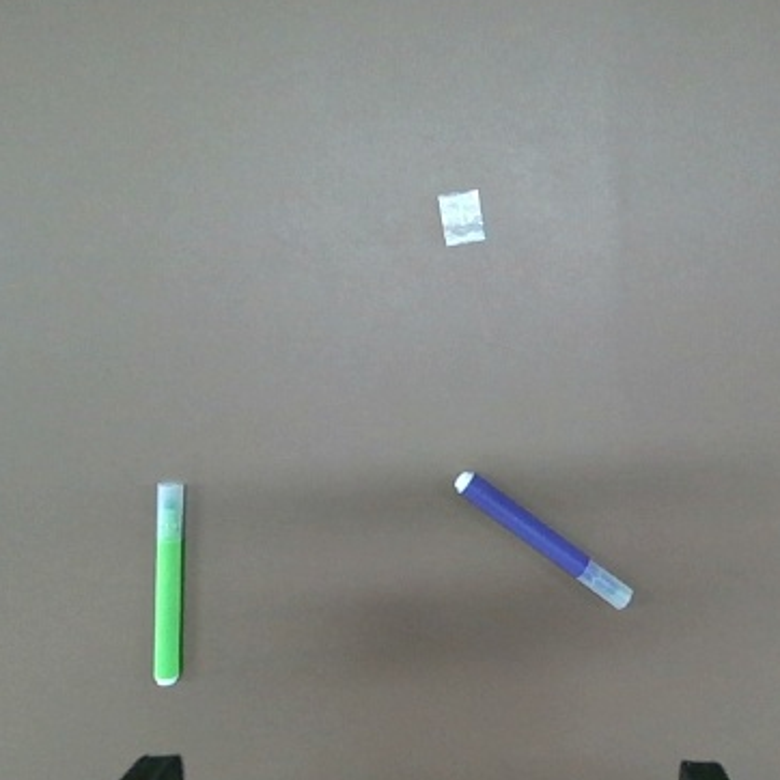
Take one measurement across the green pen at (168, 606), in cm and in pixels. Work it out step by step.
Actual size ≈ 13.2 cm
Edge pixels: (167, 686), (170, 481)
Size in the image = √((170 - 167)² + (686 - 481)²) = 205 px
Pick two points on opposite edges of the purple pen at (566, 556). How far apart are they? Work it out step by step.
Actual size ≈ 13.4 cm
Edge pixels: (458, 477), (628, 601)
Size in the image = √((628 - 458)² + (601 - 477)²) = 210 px
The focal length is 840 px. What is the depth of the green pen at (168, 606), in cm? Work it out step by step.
Distance from the camera = focal length · actual size / size in the image = 840 · 13.2 / 205 = 54.1 cm
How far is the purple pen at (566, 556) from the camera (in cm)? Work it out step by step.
Distance from the camera = focal length · actual size / size in the image = 840 · 13.4 / 210 = 53.6 cm
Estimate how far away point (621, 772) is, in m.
0.55
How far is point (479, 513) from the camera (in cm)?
52.5
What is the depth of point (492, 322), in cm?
50.6
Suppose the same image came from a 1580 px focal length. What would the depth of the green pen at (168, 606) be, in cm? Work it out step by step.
Distance from the camera = focal length · actual size / size in the image = 1580 · 13.2 / 205 = 101.7 cm
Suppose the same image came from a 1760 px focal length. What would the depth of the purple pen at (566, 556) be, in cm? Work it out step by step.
Distance from the camera = focal length · actual size / size in the image = 1760 · 13.4 / 210 = 112.3 cm
